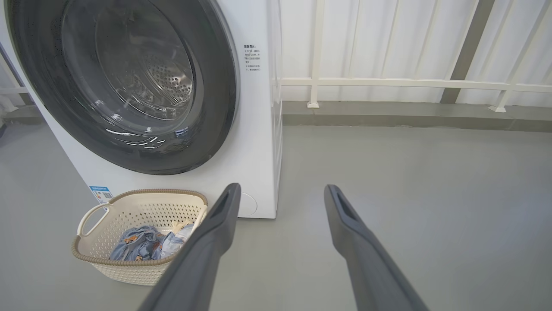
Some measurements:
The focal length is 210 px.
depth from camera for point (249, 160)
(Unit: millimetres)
520 mm.

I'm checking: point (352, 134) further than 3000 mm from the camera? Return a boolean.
False

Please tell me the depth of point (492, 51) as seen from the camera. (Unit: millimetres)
973 mm.

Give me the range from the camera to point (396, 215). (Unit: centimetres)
65.2 cm.

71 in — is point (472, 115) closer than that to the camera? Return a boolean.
True

